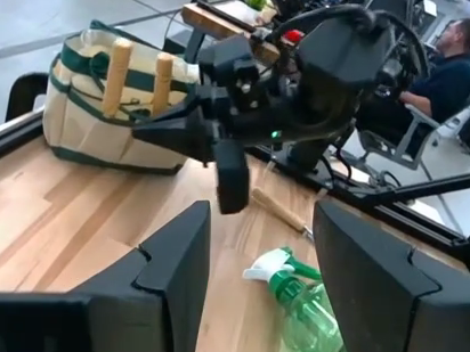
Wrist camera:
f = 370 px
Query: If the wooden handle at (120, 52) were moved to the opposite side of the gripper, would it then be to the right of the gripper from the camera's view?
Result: Yes.
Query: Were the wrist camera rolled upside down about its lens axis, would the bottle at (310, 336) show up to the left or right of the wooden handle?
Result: Left.
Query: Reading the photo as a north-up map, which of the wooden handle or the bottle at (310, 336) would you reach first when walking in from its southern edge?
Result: The bottle.
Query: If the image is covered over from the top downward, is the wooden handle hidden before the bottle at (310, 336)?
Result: Yes.
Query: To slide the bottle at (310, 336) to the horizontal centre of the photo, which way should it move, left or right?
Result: Left.
